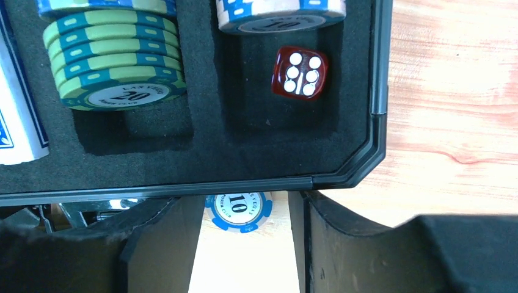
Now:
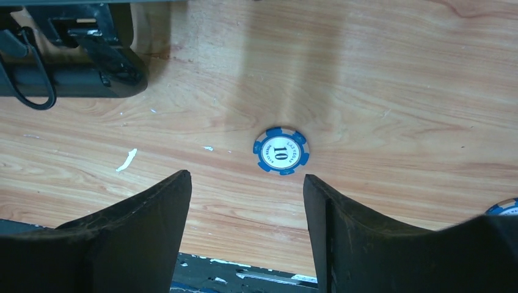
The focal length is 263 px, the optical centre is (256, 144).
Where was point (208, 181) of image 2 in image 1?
out of view
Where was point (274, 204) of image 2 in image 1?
out of view
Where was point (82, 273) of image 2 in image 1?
on the gripper
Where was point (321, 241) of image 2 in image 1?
on the gripper
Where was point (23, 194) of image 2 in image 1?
out of view
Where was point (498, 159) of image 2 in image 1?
out of view
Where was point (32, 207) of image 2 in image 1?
out of view
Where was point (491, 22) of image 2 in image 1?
[487, 167]
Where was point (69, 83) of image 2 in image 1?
hidden
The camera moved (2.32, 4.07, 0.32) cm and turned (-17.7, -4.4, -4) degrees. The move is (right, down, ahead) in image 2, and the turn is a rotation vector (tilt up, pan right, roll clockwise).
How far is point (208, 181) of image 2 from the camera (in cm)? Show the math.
Same point in image 1: out of view, so can't triangulate
Depth by eye ≈ 21.2 cm
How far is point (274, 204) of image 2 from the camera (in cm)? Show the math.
Same point in image 1: out of view, so can't triangulate
Depth by eye ≈ 21.8 cm
